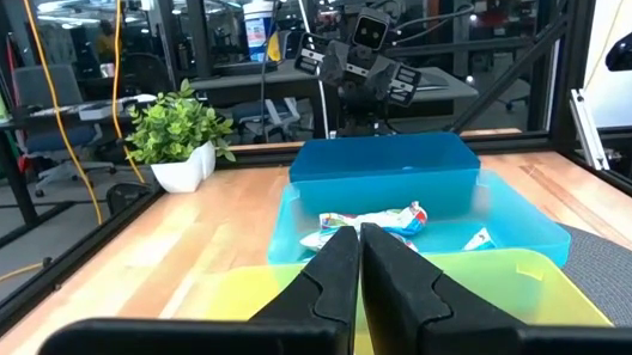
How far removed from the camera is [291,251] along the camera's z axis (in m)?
0.438

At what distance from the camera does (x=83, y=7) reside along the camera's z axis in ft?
11.208

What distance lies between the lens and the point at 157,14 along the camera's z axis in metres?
3.289

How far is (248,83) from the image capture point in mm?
1072

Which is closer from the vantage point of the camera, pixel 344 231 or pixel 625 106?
pixel 344 231

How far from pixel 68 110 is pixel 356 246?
2391mm

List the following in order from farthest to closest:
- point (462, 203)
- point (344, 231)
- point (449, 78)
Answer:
point (449, 78) > point (462, 203) > point (344, 231)

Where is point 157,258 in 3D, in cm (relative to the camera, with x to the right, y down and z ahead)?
(-20.0, 10.3, 48.4)

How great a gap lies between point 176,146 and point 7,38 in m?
4.032

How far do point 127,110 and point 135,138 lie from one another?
1.593 meters

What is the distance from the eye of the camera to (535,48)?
0.689 m

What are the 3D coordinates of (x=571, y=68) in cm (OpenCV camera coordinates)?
(45.7, -19.5, 69.4)

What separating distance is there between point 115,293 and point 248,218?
20.5cm

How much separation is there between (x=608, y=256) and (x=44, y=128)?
2.460 meters

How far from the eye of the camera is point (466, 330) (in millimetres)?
44

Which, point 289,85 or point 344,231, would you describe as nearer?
point 344,231

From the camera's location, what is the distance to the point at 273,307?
0.204 ft

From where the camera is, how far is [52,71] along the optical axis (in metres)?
3.363

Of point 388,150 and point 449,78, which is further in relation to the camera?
point 449,78

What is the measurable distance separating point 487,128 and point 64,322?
2.717ft

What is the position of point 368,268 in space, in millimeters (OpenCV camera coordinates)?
(12, 20, 87)

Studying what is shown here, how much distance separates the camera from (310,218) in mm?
522

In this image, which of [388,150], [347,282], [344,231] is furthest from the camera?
[388,150]
